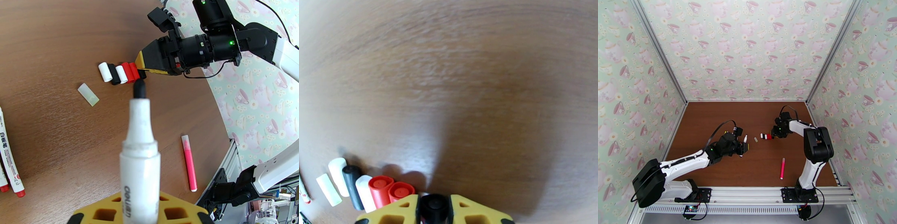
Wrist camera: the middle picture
As viewed from the wrist camera, by how much is the pale translucent cap @ x=328, y=188 above or below the gripper's line? Give it in metres. Tell me briefly.
Just 0.053 m down.

Say whether the pale translucent cap @ x=328, y=188 is left of the gripper.
yes

Could you tell me how far to the left or right the black cap @ x=434, y=209 is from the fingers? Give it in metres. Tell me briefly.
Best guess: 0.005 m to the left.

